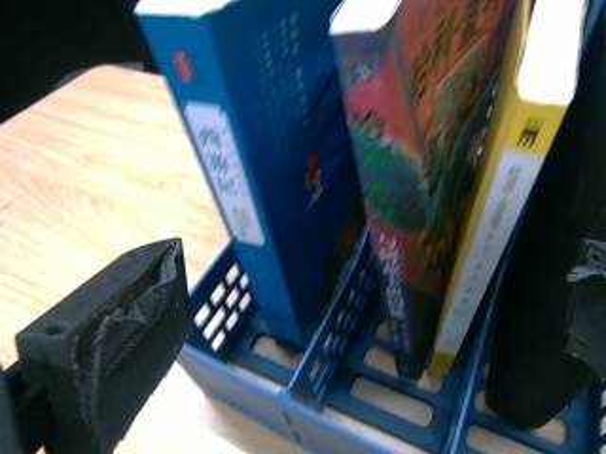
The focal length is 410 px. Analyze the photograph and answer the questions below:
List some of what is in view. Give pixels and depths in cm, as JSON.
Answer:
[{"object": "yellow book", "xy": [499, 218], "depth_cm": 15.6}]

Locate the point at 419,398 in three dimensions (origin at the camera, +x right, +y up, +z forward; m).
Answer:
(0.081, -0.118, 0.277)

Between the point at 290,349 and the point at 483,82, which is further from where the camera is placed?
the point at 290,349

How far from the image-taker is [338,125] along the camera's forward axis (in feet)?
0.794

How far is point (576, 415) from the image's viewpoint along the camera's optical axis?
0.832 ft

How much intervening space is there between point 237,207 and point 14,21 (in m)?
1.678

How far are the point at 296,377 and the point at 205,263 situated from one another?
19.5 cm

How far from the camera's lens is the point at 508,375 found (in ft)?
0.740

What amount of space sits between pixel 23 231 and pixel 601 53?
0.500 meters

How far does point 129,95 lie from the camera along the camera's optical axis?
598 mm

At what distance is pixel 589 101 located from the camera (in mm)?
169

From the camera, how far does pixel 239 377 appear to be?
0.216 m

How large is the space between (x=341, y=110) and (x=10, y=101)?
172.5cm

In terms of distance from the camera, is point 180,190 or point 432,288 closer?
point 432,288

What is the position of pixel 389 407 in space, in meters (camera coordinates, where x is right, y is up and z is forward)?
(0.060, -0.124, 0.278)

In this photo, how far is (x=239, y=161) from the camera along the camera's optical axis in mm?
179

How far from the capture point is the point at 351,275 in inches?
9.72

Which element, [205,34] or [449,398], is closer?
[205,34]
